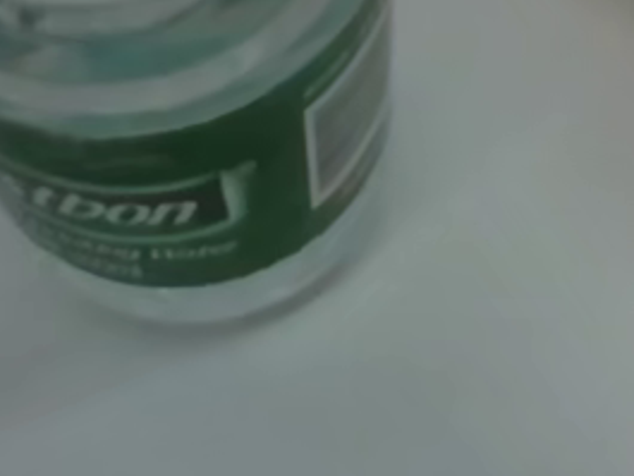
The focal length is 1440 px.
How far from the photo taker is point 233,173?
16.1cm

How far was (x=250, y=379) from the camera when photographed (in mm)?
219

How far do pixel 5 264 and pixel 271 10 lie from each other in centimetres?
10.4

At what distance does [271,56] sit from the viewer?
5.58 inches

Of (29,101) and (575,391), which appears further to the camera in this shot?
(575,391)

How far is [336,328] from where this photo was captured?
8.73 inches

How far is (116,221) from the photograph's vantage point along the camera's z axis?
17.0cm

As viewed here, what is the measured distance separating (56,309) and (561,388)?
0.078m

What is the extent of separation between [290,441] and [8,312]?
0.048 meters

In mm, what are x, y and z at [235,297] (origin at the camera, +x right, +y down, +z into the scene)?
(-11, 8, 204)

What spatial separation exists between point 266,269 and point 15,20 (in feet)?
0.251

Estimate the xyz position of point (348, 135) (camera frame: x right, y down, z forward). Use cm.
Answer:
(0.4, -1.2, 17.5)

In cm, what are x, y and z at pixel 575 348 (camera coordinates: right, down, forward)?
(3.9, 1.7, 22.0)

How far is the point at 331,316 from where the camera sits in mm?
222

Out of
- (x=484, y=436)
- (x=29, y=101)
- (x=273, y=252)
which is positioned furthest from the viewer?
(x=484, y=436)

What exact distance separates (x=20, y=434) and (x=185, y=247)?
55 millimetres

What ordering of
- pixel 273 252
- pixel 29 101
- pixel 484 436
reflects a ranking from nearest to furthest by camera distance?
pixel 29 101
pixel 273 252
pixel 484 436

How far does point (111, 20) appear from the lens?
0.415 ft

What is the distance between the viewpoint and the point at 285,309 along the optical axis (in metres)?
0.223

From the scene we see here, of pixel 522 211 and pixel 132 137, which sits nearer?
pixel 132 137

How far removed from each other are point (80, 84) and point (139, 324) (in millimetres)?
92

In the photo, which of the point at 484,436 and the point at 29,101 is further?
the point at 484,436

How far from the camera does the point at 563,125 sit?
0.232 meters
